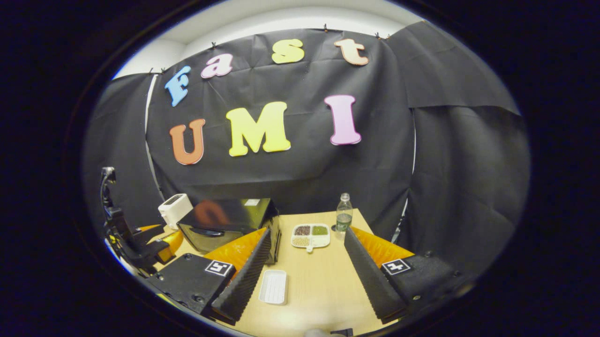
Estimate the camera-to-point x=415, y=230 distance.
67.7 cm

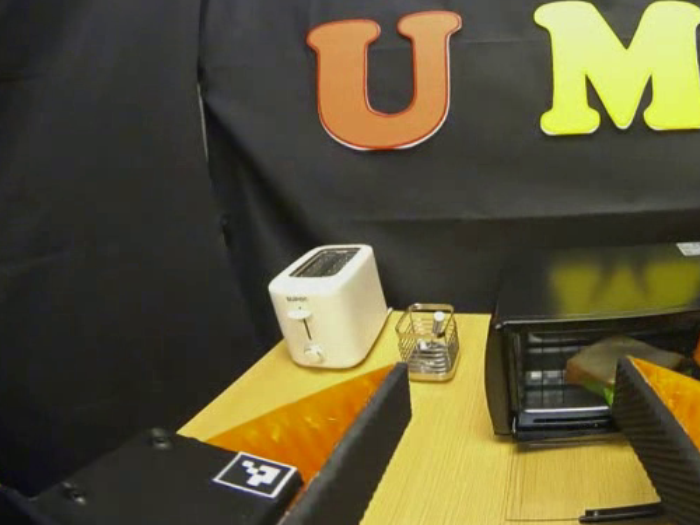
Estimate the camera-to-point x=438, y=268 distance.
85.3 cm

